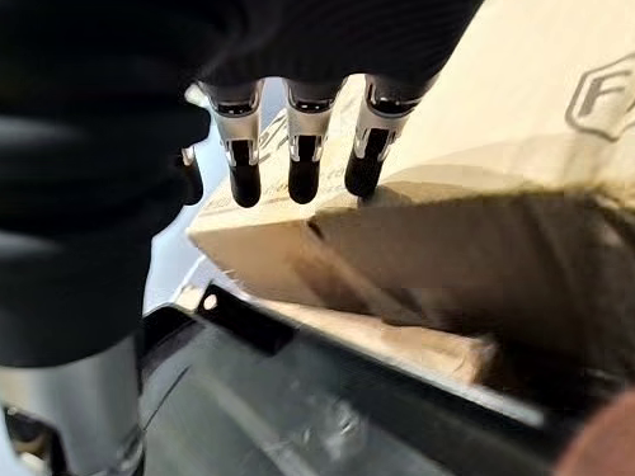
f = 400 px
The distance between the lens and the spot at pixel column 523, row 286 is 115 millimetres.
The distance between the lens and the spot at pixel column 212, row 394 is 155 millimetres.
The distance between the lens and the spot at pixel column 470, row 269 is 122 millimetres.
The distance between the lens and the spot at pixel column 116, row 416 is 65 millimetres.
